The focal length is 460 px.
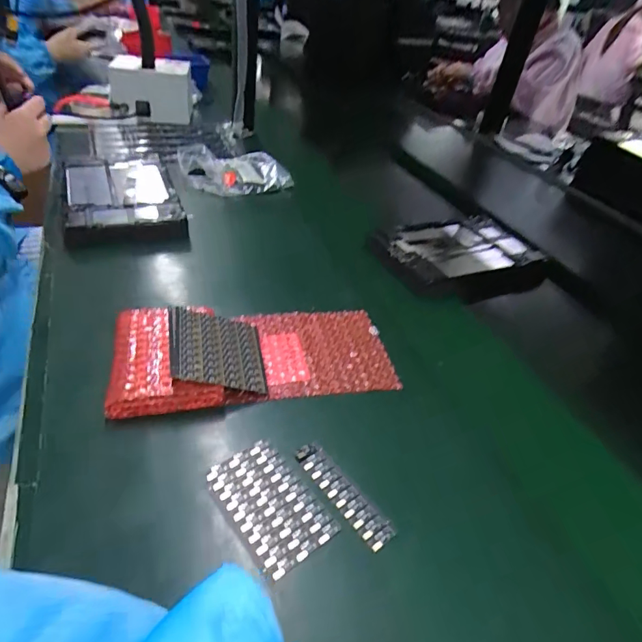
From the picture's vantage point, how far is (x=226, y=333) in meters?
0.48

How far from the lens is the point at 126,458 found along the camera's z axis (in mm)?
370

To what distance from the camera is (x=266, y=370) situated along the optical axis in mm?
453

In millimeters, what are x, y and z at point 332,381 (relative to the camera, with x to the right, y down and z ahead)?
(11, 61, 454)

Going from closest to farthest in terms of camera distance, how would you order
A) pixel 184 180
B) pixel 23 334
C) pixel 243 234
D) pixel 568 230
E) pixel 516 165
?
pixel 23 334, pixel 184 180, pixel 243 234, pixel 568 230, pixel 516 165

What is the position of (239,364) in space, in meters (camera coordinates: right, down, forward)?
(-0.089, 0.048, 0.499)

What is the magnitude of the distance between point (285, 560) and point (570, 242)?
993mm

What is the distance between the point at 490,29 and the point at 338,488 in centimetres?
228.5

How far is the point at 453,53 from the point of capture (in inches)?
83.47

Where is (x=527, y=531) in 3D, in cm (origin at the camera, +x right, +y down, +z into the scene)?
(35.8, 36.6, 79.3)

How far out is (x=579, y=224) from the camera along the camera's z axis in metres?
1.00

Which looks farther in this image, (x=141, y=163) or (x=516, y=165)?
(x=516, y=165)

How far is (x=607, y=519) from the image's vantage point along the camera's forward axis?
30.29 inches

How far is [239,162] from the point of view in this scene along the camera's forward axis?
2.740ft

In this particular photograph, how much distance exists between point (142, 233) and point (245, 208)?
0.23m

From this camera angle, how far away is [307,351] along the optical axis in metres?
0.48

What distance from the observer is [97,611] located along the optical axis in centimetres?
23.5

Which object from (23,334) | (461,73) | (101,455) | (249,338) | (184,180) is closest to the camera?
(101,455)

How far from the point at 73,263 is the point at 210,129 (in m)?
0.54

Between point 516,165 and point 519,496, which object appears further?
point 516,165

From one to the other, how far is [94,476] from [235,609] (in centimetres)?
18.1

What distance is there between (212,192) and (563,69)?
4.795 ft

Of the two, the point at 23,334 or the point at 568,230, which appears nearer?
the point at 23,334
